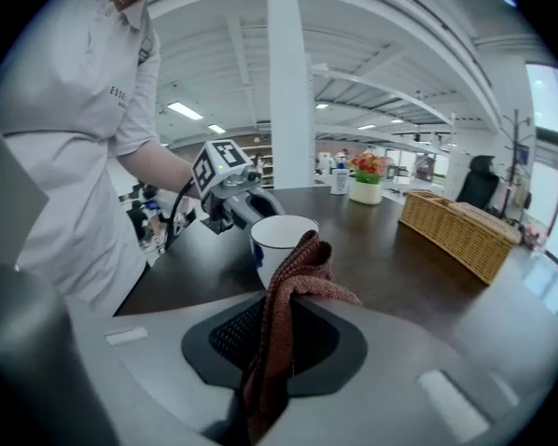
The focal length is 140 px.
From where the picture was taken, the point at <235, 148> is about 8.7in away.
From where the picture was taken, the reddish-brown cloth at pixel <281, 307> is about 3.6in away.
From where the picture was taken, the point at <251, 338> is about 3.1in away.
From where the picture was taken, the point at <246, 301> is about 3.3in away.
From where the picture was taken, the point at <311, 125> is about 30.9in away.
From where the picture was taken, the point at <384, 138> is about 34.8in away.
